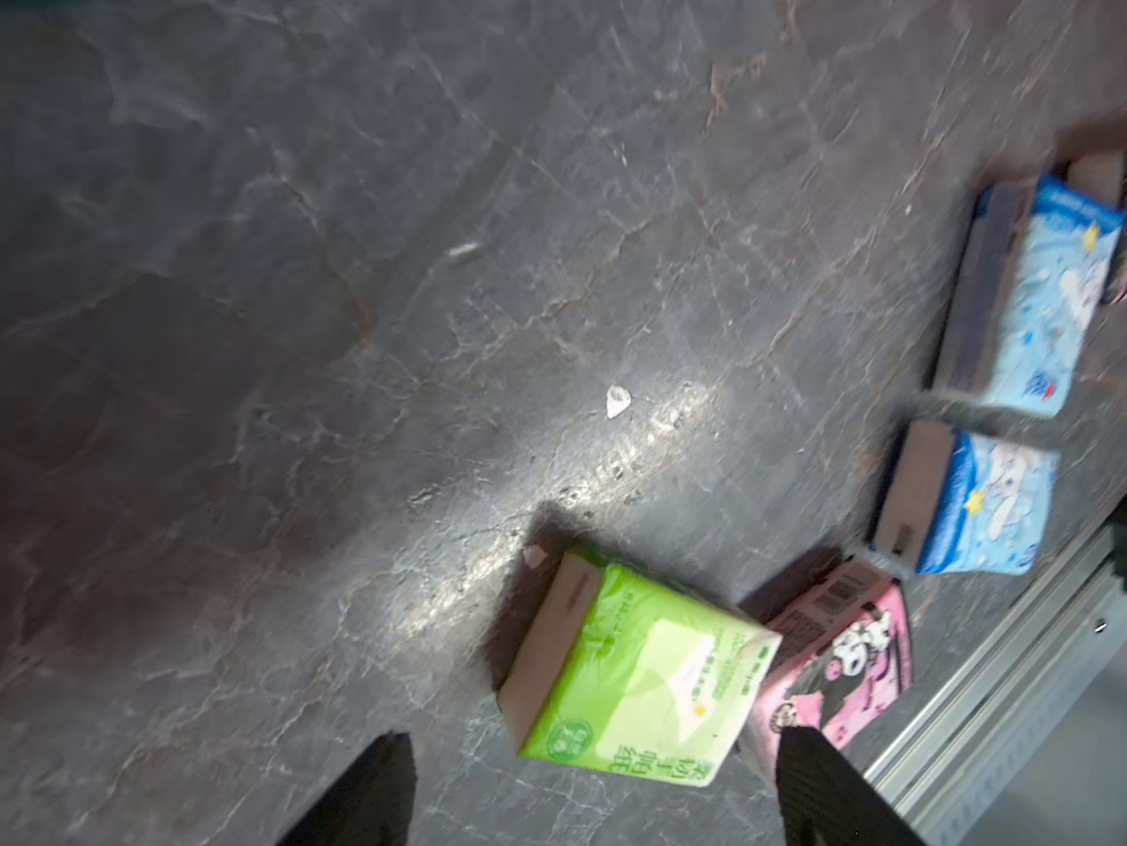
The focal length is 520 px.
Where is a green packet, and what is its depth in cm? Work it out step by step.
Location: (640, 669)
Endpoints: (594, 769), (673, 589)
Size in pixels = √((673 - 594)² + (769 - 589)²) = 197 px
Actual size ≈ 5.1 cm
Depth = focal length × actual size / size in pixels = 520 × 5.1 / 197 = 13.5 cm
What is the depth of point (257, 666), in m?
0.127
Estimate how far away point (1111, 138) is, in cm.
22.4
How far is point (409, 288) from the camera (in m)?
0.121
